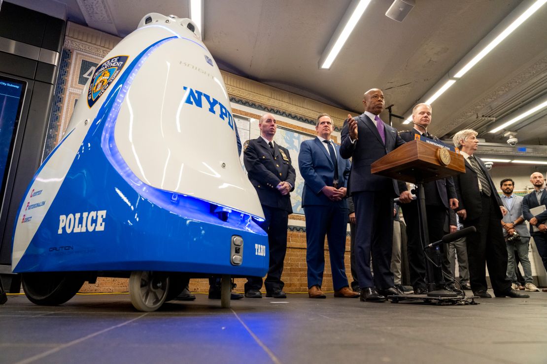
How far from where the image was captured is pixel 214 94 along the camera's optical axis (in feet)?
5.45

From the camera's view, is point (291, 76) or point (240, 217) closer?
point (240, 217)

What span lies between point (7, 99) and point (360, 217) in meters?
3.37

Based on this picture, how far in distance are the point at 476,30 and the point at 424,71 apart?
0.94 m

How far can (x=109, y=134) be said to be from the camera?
1.35 metres

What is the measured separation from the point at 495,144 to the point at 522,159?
103 centimetres

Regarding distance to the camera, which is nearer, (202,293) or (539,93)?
(202,293)

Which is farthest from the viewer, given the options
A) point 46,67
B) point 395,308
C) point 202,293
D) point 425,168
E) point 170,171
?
point 202,293

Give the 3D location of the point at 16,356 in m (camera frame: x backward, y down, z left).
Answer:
(-0.48, 0.25, 0.36)

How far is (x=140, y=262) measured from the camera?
44.4 inches

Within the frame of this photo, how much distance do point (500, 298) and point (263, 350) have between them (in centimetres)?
318

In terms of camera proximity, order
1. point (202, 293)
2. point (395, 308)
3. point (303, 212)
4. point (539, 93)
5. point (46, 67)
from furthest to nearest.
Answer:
point (539, 93)
point (303, 212)
point (202, 293)
point (46, 67)
point (395, 308)

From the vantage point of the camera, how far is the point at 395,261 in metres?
4.59

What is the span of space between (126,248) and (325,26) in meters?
4.33

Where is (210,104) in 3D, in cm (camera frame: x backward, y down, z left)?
(-161, -36, 29)

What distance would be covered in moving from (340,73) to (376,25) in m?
1.09

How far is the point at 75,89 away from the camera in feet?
13.8

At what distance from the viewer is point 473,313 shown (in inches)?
56.4

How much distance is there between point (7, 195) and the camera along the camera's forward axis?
2990 millimetres

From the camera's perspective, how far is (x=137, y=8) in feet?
14.0

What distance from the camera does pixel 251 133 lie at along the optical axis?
5.29 m

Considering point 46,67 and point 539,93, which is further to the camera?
point 539,93

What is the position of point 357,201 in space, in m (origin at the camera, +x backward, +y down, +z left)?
(-2.57, 0.15, -0.63)
